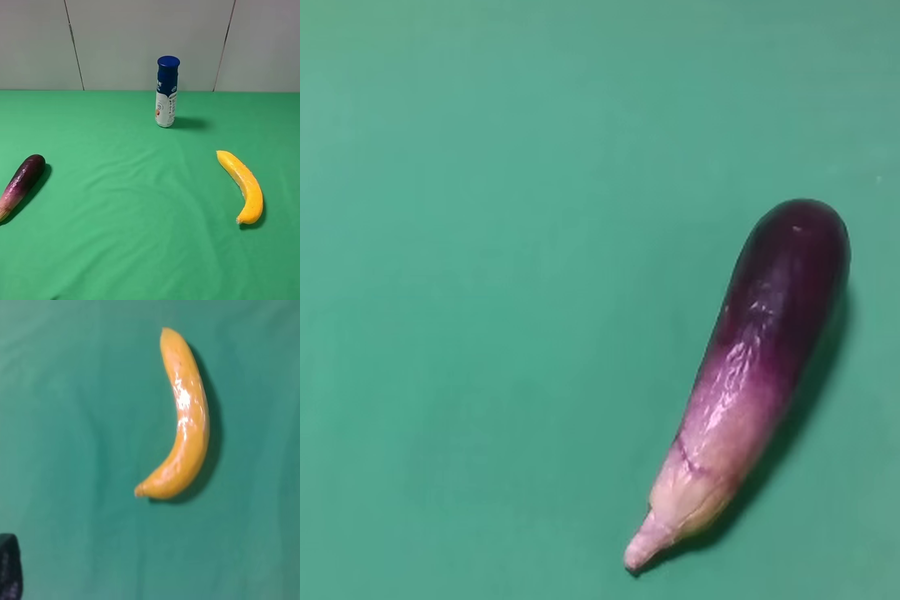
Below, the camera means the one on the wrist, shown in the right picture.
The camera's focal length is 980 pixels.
- how much further forward from the fingertips to the purple eggplant at (749, 374)
(in centimeters)
- The purple eggplant at (749, 374): 22.2 cm.
- Which way is the purple eggplant at (749, 374) from the fingertips, left or right, and how far (centimeters)?
- It's 9.0 cm to the right.
